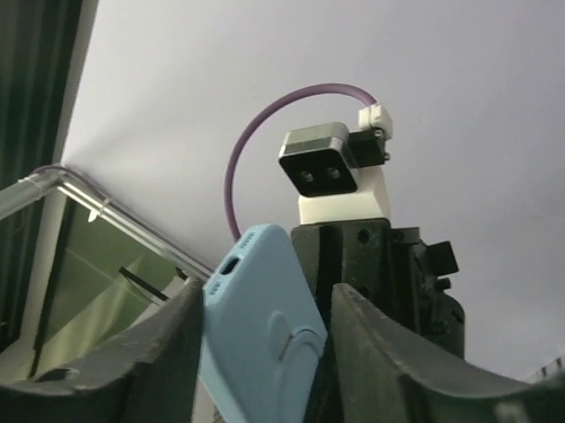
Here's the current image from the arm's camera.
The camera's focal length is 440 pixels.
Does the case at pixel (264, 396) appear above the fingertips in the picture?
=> No.
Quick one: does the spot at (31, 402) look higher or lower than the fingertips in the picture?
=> In the picture, the spot at (31, 402) appears lower than the fingertips.
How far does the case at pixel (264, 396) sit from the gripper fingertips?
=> The distance separating the case at pixel (264, 396) from the fingertips is 5.2 centimeters.
